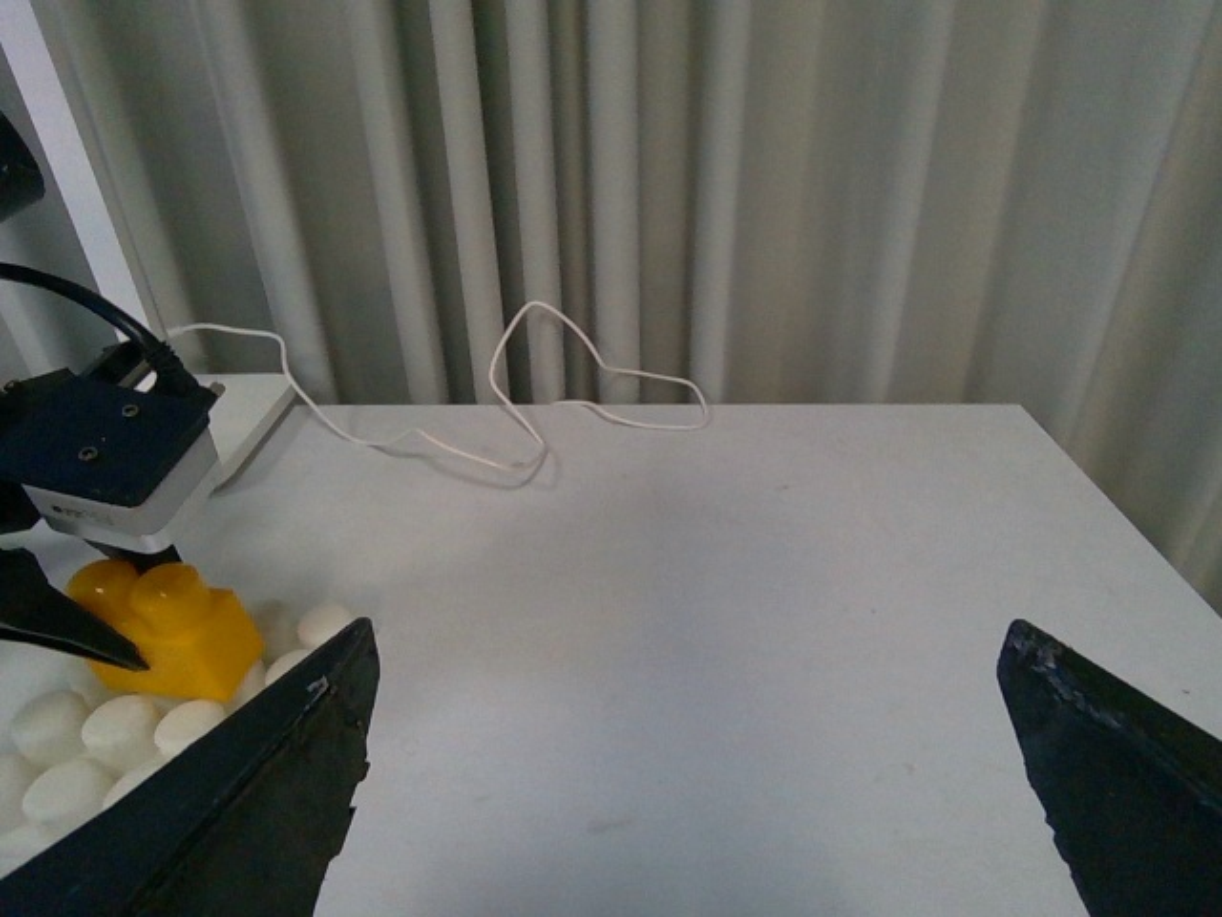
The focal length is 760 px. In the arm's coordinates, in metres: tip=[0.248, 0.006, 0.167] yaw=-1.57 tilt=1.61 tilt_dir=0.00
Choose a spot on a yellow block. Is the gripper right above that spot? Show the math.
Yellow block: pixel (193, 631)
Going straight down, the gripper lands: below the picture
Gap right in the picture ≈ -0.175 m
Gap up in the picture ≈ 0.153 m
Picture right, in the arm's axes = (cos(yaw), sin(yaw)) = (cos(-1.57), sin(-1.57)) = (0.001, -1.000)
Picture up, in the arm's axes = (-sin(yaw), cos(yaw)) = (1.000, 0.001)
Move = gap right × picture right + gap up × picture up = -0.175 × (0.001, -1.000) + 0.153 × (1.000, 0.001) = (0.153, 0.175) m
Goal = tip + move = (0.248, 0.006) + (0.153, 0.175) = (0.401, 0.181) m
Length of the move = √(0.153² + 0.175²) = 0.232 m
Lined up (within 0.02 m)? 0.232 ≥ 0.02, so no
